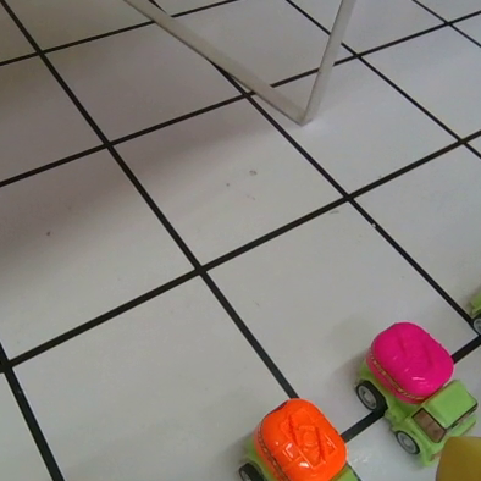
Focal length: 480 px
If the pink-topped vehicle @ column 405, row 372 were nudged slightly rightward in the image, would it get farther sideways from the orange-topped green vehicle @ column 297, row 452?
yes

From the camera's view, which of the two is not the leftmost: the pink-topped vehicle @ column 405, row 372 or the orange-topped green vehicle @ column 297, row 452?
the pink-topped vehicle

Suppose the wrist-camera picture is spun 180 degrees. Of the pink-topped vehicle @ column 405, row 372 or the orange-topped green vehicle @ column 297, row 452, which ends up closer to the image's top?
the orange-topped green vehicle

